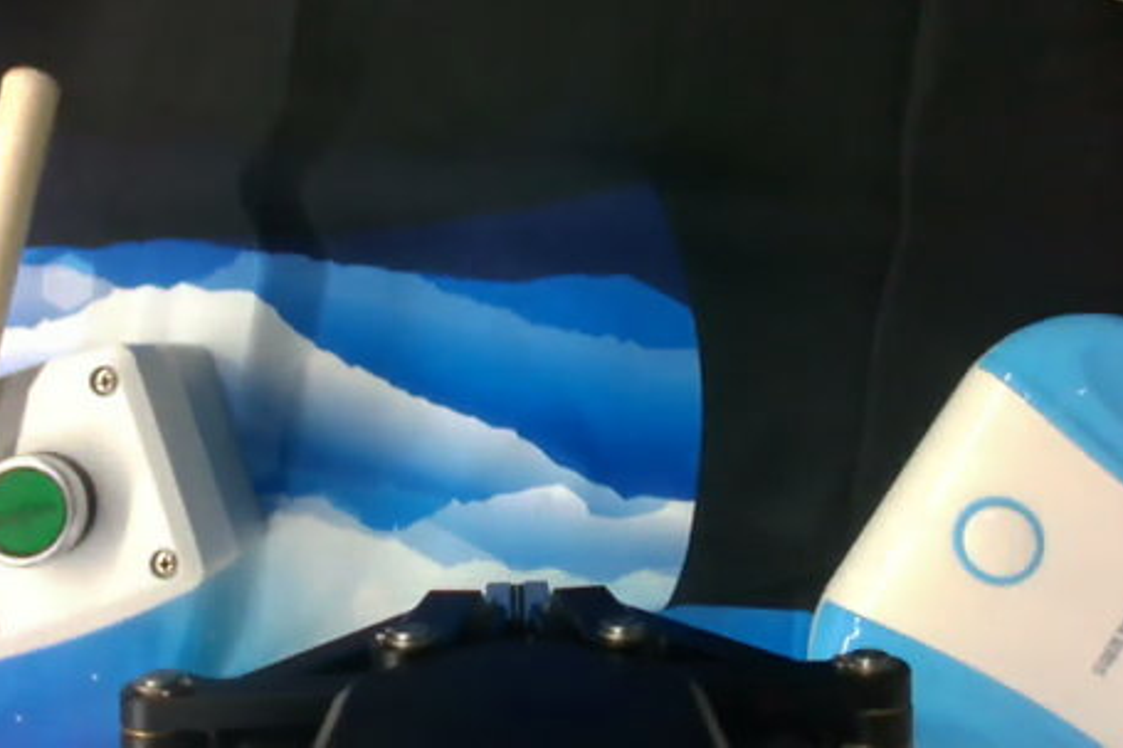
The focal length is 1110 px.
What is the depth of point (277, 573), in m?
0.374
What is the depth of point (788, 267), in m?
0.379
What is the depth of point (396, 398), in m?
0.377
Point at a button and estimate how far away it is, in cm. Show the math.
Location: (1000, 541)
Opposite edges: (956, 541), (1042, 541)
Span in pixels = 1042 − 956 = 86 px
True span ≈ 2.5 cm
Distance = focal length × true span ÷ span in pixels = 1110 × 2.5 ÷ 86 = 32.3 cm
